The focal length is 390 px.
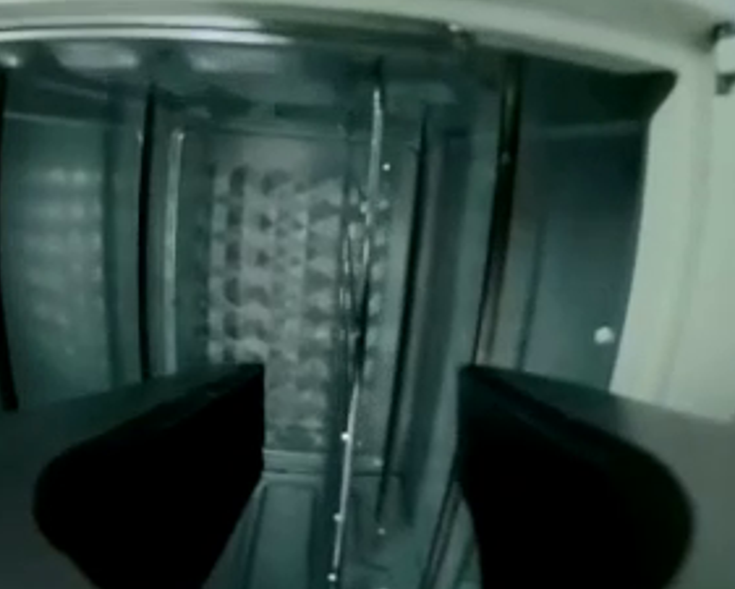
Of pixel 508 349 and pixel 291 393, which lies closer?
pixel 508 349

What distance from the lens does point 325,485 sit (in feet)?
1.199

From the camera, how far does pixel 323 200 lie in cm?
29.8

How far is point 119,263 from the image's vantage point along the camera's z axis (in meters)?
0.253

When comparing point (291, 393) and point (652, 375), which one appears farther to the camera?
point (291, 393)

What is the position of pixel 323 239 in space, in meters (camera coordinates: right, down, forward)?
(-0.035, -0.042, 0.309)

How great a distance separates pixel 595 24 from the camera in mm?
52

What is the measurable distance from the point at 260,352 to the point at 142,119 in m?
0.208

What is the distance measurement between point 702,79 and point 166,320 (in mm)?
362

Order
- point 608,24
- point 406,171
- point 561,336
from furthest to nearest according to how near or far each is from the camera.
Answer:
point 406,171 → point 561,336 → point 608,24

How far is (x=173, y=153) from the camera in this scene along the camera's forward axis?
0.276 metres

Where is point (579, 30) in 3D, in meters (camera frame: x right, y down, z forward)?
(0.038, -0.043, 0.053)

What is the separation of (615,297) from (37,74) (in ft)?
0.646

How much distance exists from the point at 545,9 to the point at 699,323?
0.065 meters

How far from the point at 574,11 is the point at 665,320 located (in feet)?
0.206

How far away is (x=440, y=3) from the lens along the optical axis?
5.0cm

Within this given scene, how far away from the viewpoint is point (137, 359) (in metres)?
0.287

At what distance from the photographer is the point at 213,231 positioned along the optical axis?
0.304m

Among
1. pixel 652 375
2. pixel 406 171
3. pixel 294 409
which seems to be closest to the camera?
pixel 652 375

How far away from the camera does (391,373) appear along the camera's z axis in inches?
12.62

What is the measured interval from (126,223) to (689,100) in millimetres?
299

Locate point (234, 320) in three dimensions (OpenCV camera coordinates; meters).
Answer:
(-0.111, 0.025, 0.331)

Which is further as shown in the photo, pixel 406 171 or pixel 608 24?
pixel 406 171
